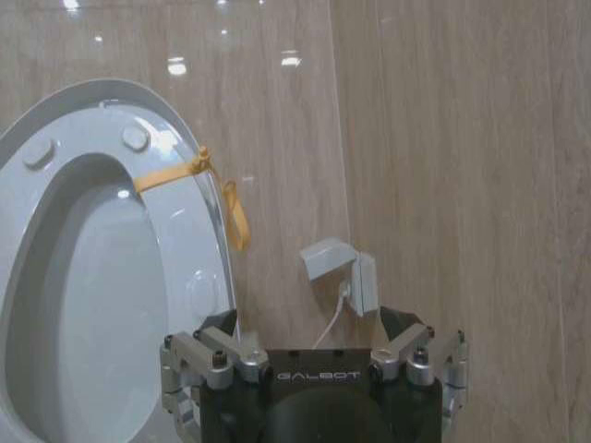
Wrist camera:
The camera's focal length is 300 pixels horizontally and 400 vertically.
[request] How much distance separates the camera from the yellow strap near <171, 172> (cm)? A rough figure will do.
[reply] 41 centimetres
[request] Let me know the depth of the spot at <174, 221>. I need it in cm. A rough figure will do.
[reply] 38 centimetres
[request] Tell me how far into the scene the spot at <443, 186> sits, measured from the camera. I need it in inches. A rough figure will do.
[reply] 16 inches
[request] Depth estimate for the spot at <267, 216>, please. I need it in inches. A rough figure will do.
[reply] 27 inches
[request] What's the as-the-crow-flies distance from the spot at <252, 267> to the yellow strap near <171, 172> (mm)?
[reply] 309 millimetres
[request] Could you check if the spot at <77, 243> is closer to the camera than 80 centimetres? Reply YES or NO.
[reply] YES
